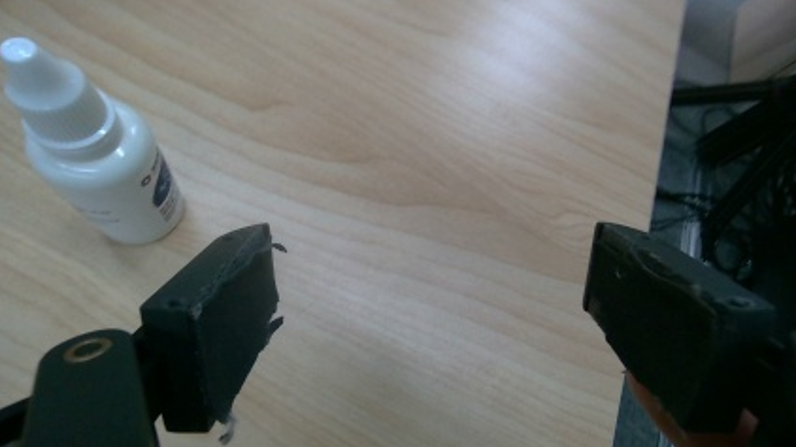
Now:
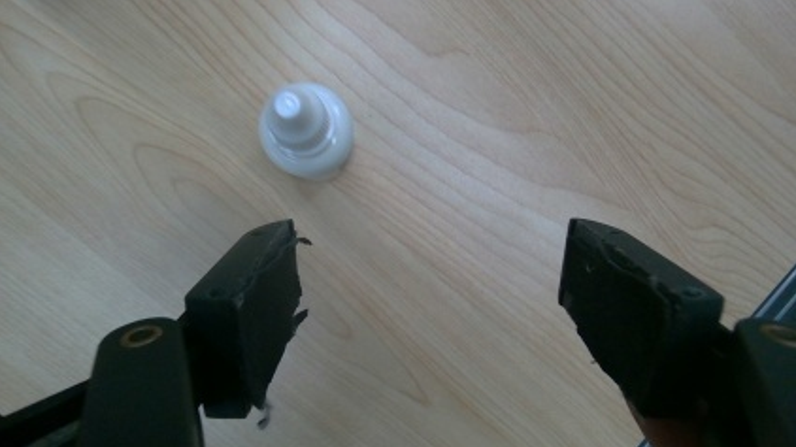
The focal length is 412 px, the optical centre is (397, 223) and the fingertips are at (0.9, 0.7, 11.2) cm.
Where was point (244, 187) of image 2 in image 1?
[43, 270]
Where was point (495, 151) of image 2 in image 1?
[342, 182]
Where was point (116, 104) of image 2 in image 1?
out of view
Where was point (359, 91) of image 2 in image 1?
[185, 150]
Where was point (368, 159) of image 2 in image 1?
[204, 212]
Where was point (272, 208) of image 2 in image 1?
[83, 287]
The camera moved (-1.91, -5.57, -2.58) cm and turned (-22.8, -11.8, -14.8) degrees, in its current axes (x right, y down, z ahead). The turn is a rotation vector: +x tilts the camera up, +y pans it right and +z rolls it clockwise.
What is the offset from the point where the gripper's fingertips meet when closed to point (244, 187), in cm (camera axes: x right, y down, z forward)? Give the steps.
Same point in image 1: (43, 270)
Lens distortion: small
With the camera's turn undone = (43, 270) rotated by (22.8, 11.8, 14.8) degrees = (171, 31)
Parallax in y = 31 − 187 = -156 px
Pixels from centre = 31 − 223 = -192 px
Depth = (focal length × move down − pixels from centre × move ahead) ÷ parallax = (412 × (-5.57) − (-192) × (-2.58)) ÷ (-156) = (-2294.84 − 495.36) ÷ (-156) = -2790.2 ÷ (-156) = 17.9 cm
Right of the camera = (x − centre x) × depth ÷ focal length = (244 − 397) × 17.9 ÷ 412 = -6.6 cm
Down from the camera = (y − centre y) × depth ÷ focal length = (187 − 223) × 17.9 ÷ 412 = -1.6 cm
Offset = (right, down, depth) − fingertips = (-6.6, -1.6, 17.9) − (0.9, 0.7, 11.2) = (-7.5, -2.3, 6.7) cm
Would closing now pinch that exact spot? no
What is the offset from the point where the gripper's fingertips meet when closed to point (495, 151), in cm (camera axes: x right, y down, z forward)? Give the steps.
Same point in image 1: (342, 182)
Lens distortion: small
With the camera's turn undone = (342, 182) rotated by (22.8, 11.8, 14.8) degrees = (463, -2)
Parallax in y = -2 − 151 = -153 px
Pixels from centre = -2 − 223 = -225 px
Depth = (focal length × move down − pixels from centre × move ahead) ÷ parallax = (412 × (-5.57) − (-225) × (-2.58)) ÷ (-153) = (-2294.84 − 580.5) ÷ (-153) = -2875.34 ÷ (-153) = 18.8 cm
Right of the camera = (x − centre x) × depth ÷ focal length = (495 − 397) × 18.8 ÷ 412 = 4.5 cm
Down from the camera = (y − centre y) × depth ÷ focal length = (151 − 223) × 18.8 ÷ 412 = -3.3 cm
Offset = (right, down, depth) − fingertips = (4.5, -3.3, 18.8) − (0.9, 0.7, 11.2) = (3.6, -4.0, 7.6) cm
Would closing now pinch that exact spot? no
